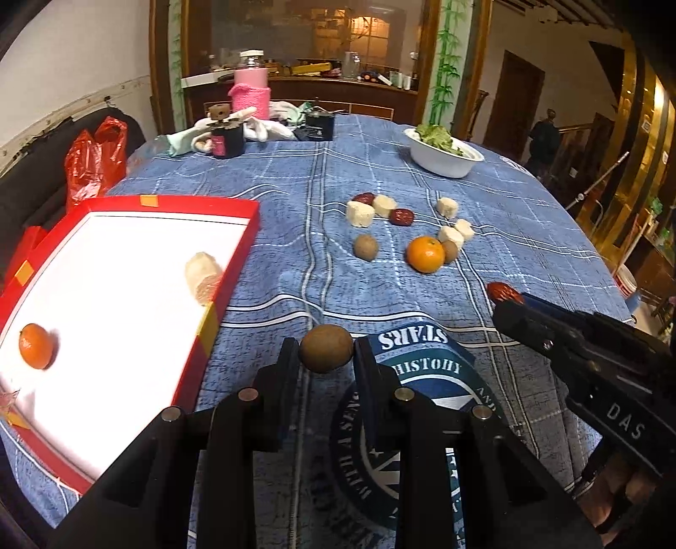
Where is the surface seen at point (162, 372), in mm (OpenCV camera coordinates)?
(-103, 61, 134)

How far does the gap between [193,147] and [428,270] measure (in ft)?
1.395

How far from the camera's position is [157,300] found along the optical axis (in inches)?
6.70

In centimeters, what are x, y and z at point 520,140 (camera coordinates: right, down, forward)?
(363.5, -253.4, 334.1)

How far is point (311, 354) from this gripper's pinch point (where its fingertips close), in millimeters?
16

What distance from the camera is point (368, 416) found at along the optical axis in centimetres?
7.7

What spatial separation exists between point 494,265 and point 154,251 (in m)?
0.345

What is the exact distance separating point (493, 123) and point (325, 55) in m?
4.231

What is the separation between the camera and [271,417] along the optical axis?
0.240ft

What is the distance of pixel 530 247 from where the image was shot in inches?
10.95

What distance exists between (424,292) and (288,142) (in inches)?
13.41

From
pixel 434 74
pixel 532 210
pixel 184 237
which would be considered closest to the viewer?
pixel 184 237

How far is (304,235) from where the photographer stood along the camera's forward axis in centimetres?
24.2

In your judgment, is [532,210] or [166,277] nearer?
[166,277]

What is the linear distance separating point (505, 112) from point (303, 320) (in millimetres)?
5340

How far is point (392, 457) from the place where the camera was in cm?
11.6

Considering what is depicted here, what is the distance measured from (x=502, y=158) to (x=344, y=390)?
2.500ft

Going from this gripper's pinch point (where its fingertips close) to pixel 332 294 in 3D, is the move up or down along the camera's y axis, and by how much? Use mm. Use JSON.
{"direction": "up", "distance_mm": 21}

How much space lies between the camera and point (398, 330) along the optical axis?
6.87 inches

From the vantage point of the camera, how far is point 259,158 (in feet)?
1.215

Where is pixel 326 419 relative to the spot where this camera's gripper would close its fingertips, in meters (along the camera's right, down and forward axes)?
(0.001, 0.046, 0.000)

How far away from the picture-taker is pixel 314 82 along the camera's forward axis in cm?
95.4

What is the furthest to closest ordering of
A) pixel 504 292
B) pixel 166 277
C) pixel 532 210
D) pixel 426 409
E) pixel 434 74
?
pixel 434 74, pixel 532 210, pixel 166 277, pixel 504 292, pixel 426 409

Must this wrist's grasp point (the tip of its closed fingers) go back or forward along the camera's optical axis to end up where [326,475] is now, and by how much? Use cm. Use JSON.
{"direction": "back", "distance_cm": 2.4}

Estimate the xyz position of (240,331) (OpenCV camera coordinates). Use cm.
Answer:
(-5.8, 3.7, 16.7)

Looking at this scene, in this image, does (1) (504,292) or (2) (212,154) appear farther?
(2) (212,154)

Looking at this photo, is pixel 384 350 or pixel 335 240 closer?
pixel 384 350
